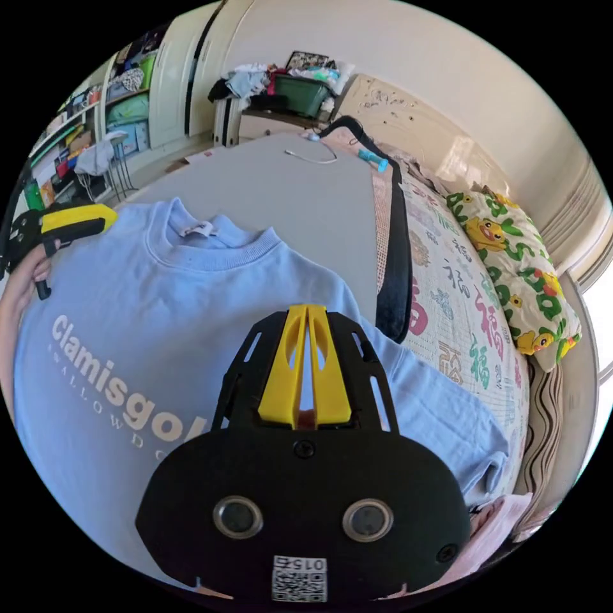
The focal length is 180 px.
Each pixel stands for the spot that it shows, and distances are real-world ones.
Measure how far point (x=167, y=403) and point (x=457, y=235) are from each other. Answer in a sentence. The actual distance between point (x=167, y=403) and point (x=457, y=235) is close to 960 mm.
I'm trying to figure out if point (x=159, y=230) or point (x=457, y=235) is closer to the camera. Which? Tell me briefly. Depth-wise, of point (x=159, y=230) and point (x=457, y=235), the nearer is point (x=159, y=230).
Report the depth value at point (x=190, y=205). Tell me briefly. The z-distance from the camera to point (x=190, y=205) is 219 mm.
